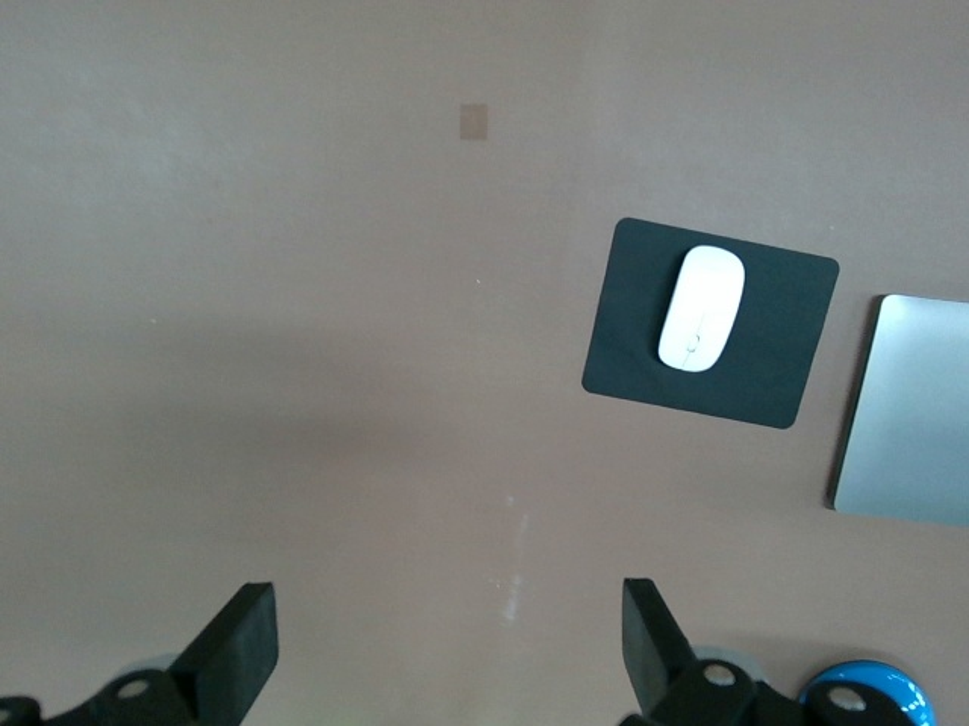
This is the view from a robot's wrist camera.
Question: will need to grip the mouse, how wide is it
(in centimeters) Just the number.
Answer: 6

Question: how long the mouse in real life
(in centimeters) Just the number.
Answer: 11

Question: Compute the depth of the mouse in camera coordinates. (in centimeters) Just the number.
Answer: 52

